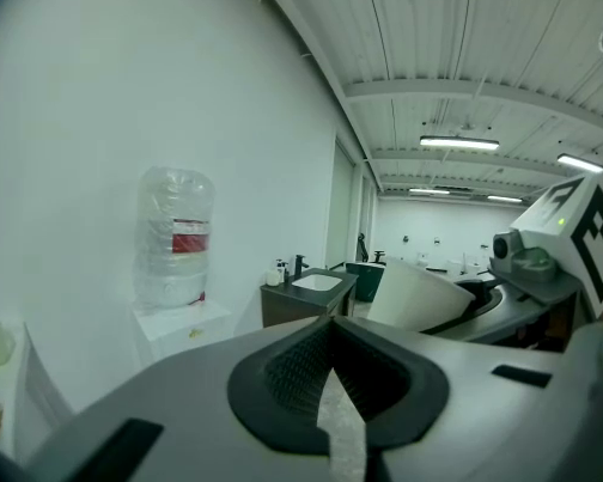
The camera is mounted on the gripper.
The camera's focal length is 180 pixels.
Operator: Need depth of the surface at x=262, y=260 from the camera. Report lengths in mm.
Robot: 1188mm.
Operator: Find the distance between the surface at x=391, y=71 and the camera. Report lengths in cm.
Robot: 129cm.
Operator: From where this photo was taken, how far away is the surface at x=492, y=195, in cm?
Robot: 316cm.
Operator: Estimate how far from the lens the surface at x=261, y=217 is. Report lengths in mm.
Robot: 1128mm.
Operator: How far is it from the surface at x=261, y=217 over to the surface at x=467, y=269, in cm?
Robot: 568cm.
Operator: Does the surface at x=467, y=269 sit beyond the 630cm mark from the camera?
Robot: No.
